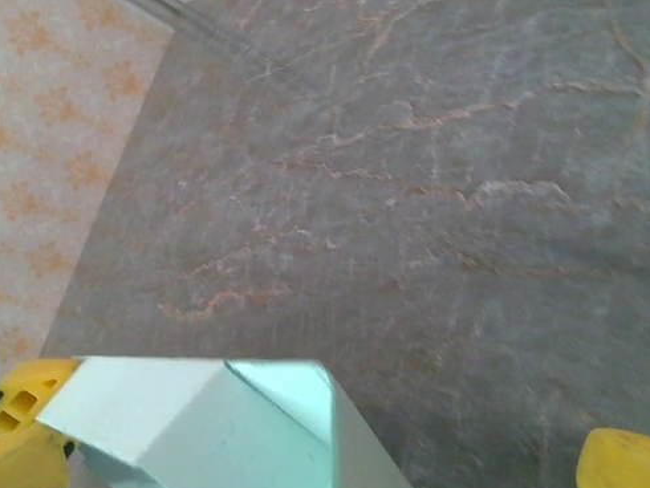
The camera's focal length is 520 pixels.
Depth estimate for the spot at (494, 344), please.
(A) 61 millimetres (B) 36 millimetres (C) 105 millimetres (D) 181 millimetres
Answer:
D
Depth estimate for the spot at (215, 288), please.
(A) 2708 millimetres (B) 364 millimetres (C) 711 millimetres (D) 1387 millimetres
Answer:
B
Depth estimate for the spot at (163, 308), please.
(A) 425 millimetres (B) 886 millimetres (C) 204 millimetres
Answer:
A
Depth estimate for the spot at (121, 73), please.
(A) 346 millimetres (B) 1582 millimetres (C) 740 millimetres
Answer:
C
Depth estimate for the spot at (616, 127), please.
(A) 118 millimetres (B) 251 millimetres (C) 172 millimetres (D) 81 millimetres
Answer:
C
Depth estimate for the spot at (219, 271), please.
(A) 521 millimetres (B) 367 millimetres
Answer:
B
